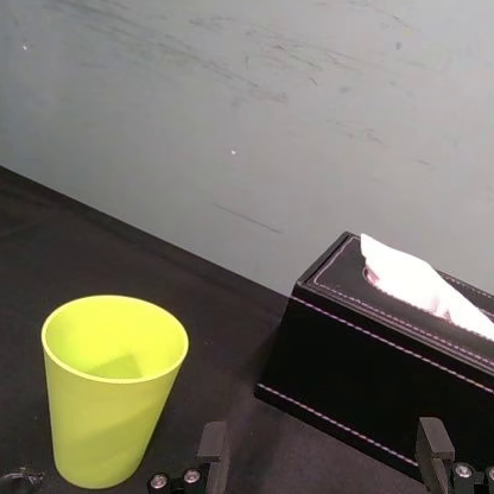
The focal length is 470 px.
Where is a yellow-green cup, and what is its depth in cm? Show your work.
Position in the image: (115, 349)
Opposite edges: (110, 295), (128, 476)
Size in the image = sqrt((128 - 110)^2 + (476 - 295)^2) = 182 px
True size: about 9.2 cm
Distance = focal length * true size / size in the image = 470 * 9.2 / 182 = 23.8 cm
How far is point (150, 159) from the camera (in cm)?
74.7
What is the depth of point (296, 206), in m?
0.69
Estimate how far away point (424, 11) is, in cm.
55.3
